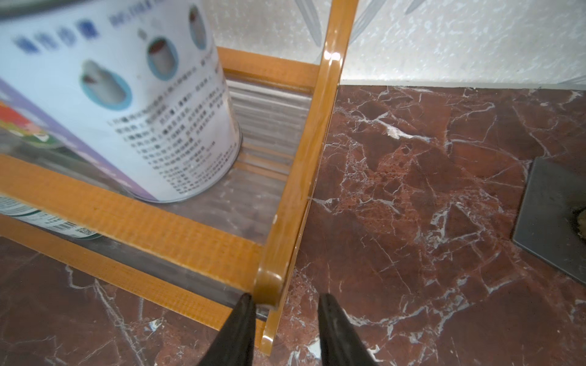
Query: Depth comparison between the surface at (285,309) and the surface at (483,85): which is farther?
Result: the surface at (483,85)
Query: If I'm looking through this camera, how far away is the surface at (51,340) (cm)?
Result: 21.3 cm
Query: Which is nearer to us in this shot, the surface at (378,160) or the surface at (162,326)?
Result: the surface at (162,326)
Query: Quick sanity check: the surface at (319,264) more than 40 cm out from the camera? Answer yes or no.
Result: no
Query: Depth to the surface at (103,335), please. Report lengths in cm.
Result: 21.4 cm
